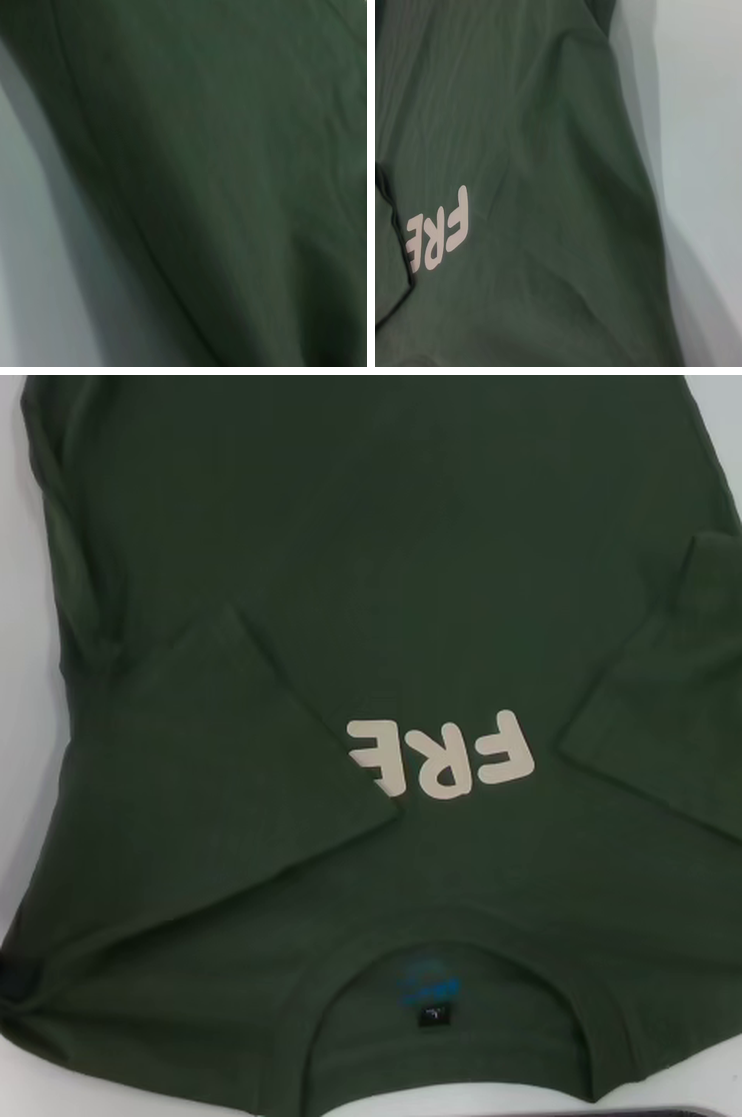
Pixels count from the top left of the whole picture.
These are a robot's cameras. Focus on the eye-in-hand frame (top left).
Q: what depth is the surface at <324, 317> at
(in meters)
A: Roughly 0.240 meters.
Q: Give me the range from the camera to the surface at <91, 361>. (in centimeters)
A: Roughly 18.2 centimeters.
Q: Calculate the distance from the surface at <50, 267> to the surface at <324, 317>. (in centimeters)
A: Roughly 10.3 centimeters.
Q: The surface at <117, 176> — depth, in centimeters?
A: Roughly 19.3 centimeters.
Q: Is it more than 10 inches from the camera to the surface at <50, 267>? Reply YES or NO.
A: NO.
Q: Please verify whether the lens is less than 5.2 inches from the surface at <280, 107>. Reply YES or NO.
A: NO.
